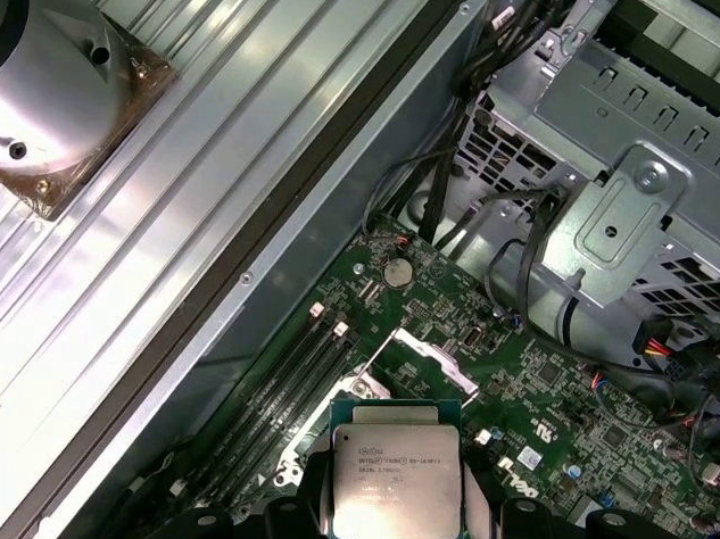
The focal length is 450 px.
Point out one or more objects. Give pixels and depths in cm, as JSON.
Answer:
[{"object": "cpu", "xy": [396, 475], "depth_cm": 14.9}, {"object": "board", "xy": [544, 384], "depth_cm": 30.3}, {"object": "metal drive cage", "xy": [635, 146], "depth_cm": 24.0}]

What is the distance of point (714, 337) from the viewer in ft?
0.745

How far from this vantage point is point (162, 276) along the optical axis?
349 millimetres

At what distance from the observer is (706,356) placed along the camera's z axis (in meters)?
0.218

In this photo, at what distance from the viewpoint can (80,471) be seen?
162 millimetres

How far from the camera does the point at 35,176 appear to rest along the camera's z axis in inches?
13.85

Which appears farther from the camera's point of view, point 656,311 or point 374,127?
point 656,311

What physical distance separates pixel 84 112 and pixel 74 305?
0.481ft

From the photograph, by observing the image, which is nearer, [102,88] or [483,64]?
[483,64]

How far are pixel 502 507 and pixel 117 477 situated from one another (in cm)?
20.6

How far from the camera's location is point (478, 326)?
0.298 meters

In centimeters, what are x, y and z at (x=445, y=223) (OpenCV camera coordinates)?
(6.4, -3.4, 33.9)

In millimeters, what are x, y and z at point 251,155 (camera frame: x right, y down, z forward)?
(-85, -90, 356)

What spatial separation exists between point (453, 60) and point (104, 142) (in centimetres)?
27.5

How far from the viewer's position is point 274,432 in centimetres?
30.2

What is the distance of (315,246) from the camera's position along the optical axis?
254mm

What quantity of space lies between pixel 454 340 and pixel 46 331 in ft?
1.022

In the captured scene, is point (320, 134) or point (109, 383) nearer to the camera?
point (320, 134)
